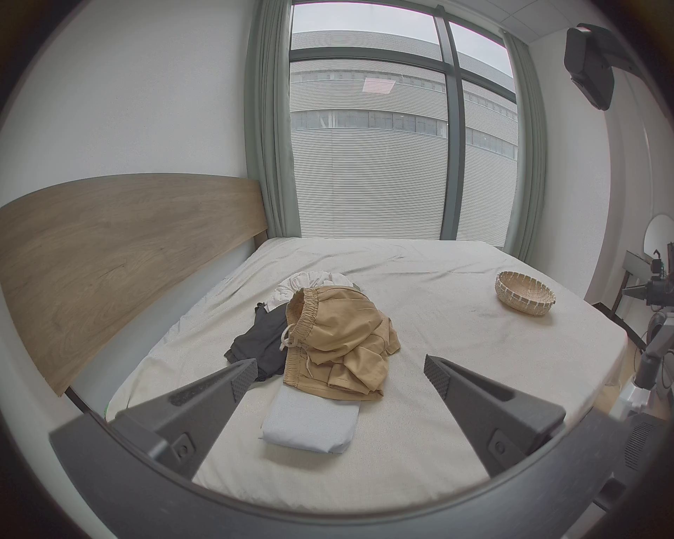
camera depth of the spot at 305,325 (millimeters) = 327
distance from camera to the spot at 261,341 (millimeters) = 389
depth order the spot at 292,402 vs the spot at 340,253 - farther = spot at 340,253
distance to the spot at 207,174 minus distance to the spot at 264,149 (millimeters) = -387
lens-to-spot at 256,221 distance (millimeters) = 1212
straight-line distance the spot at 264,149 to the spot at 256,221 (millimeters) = 549
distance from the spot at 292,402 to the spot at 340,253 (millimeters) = 870
